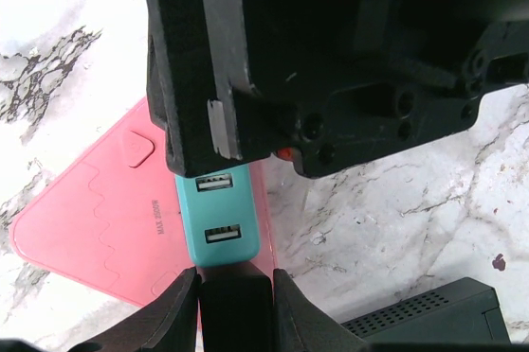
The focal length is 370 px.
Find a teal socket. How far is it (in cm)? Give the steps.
Pixel: (223, 221)
Opposite edges: (183, 223), (256, 211)
Size in the image = √((256 − 183)² + (223 − 211)²) = 74 px
True size ≈ 2.6 cm
Depth = focal length × true size / size in the image = 370 × 2.6 / 74 = 13.0 cm
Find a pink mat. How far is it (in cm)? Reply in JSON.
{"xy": [90, 236], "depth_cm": 16.7}
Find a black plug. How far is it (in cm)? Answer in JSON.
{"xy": [237, 325], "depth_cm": 12.9}
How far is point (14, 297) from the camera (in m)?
0.21
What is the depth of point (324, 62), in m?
0.05
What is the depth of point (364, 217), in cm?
20.8
